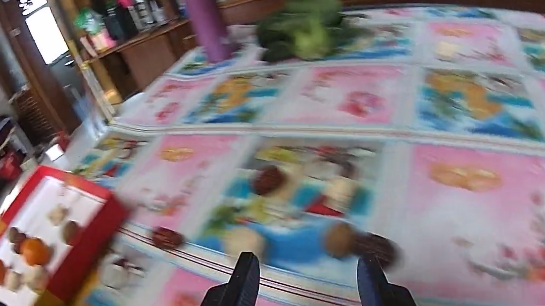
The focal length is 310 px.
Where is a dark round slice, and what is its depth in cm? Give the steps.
Location: (367, 242)
Endpoints: (354, 238), (396, 258)
Size in the image = sqrt((396 - 354)^2 + (258 - 238)^2) = 47 px
Actual size: about 2.7 cm
Distance from the camera = focal length * actual size / size in the image = 310 * 2.7 / 47 = 17.8 cm
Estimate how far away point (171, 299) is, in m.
0.187
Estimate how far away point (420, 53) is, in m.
0.361
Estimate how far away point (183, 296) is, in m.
0.188
